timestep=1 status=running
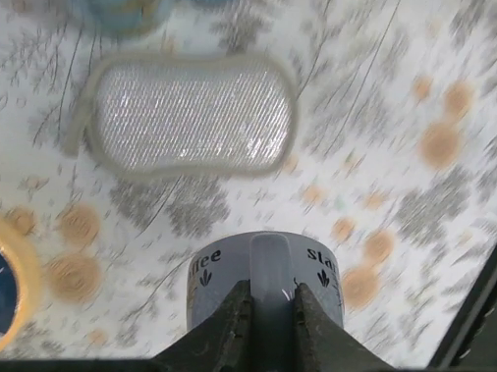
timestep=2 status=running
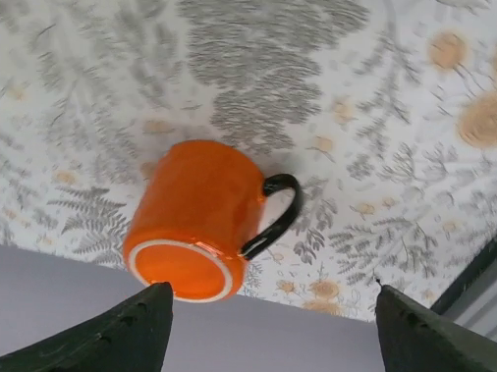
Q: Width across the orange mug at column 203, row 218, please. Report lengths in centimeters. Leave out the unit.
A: 8.7
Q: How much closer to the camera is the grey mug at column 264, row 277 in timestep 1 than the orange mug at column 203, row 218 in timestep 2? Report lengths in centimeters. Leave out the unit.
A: 13.0
